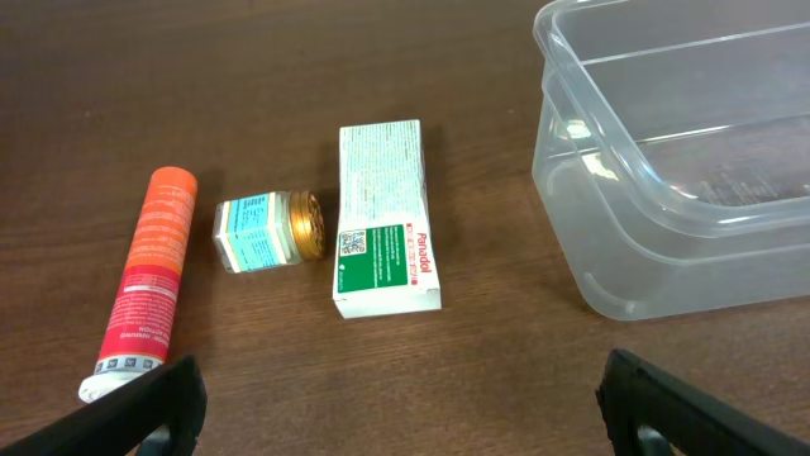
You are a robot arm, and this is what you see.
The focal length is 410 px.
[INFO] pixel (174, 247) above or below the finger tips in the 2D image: above
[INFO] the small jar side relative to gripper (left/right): left
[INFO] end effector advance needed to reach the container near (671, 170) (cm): 17.2
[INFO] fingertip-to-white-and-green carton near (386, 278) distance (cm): 10.4
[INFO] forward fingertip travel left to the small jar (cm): 12.1
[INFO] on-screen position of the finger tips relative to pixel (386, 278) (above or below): below
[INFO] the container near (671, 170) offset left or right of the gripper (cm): 16.3 to the right
